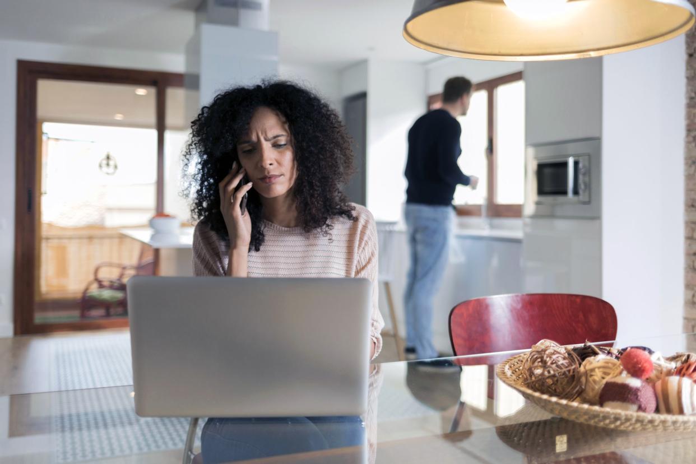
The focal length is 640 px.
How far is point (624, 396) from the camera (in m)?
0.824
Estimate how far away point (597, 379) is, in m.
0.876
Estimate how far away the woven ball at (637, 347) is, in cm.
99.4
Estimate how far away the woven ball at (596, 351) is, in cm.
98.4
